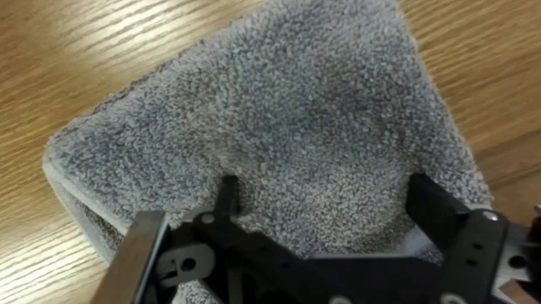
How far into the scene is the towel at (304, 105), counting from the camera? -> approximately 15.3 centimeters
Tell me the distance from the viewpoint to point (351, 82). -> approximately 14.9 centimeters
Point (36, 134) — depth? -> approximately 17.6 centimeters
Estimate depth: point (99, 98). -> approximately 17.0 centimeters
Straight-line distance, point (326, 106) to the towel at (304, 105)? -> approximately 1.1 centimeters
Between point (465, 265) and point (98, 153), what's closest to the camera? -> point (465, 265)
